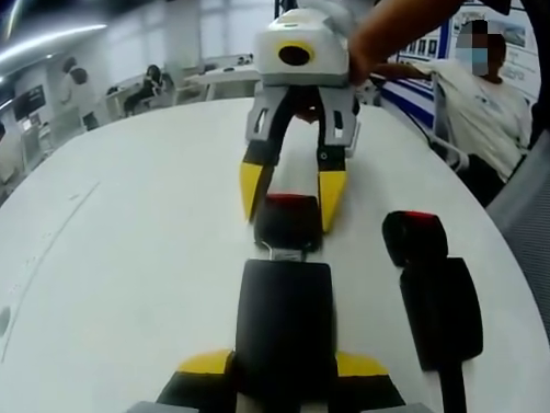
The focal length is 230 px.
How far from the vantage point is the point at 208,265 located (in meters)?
0.164

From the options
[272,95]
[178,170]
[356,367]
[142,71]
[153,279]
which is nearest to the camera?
[356,367]

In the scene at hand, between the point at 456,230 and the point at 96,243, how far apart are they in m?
0.376

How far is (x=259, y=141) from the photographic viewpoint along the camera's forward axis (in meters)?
0.201

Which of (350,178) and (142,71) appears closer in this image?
(350,178)

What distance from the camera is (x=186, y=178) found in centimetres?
26.6

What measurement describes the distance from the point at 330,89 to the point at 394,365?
0.219m

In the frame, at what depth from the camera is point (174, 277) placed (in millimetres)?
155

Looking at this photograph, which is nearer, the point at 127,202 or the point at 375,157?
the point at 127,202

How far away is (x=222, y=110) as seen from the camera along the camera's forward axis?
51.7 cm

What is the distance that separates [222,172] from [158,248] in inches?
4.87

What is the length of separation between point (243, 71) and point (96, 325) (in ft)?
6.726

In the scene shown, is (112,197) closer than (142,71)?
Yes

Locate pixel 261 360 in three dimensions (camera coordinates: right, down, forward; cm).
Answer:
(-0.6, 6.5, 8.3)

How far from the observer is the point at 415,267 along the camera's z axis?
137 millimetres

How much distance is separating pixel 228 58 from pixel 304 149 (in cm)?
450.6

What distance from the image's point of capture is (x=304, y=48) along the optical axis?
15.1 centimetres

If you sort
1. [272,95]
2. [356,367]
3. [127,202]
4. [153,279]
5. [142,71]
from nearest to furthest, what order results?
[356,367], [153,279], [272,95], [127,202], [142,71]

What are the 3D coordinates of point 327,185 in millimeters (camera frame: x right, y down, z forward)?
(40, -17, 179)

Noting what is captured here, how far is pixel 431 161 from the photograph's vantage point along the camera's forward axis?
32.4 centimetres

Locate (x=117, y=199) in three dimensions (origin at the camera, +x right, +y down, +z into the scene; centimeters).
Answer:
(-19.4, -1.6, 24.1)

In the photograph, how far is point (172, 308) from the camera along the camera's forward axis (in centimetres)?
13.5

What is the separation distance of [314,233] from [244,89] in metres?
3.013
